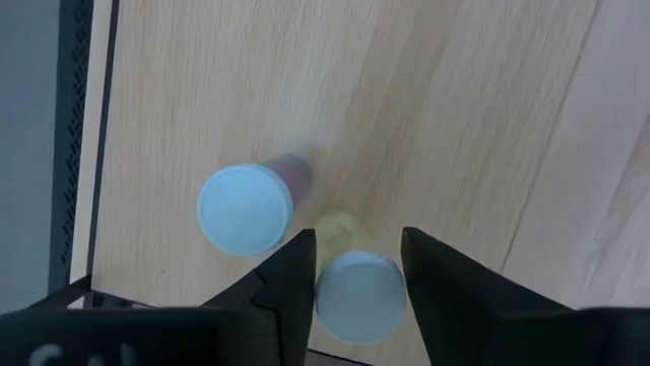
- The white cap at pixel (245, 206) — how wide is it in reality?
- about 2.6 cm
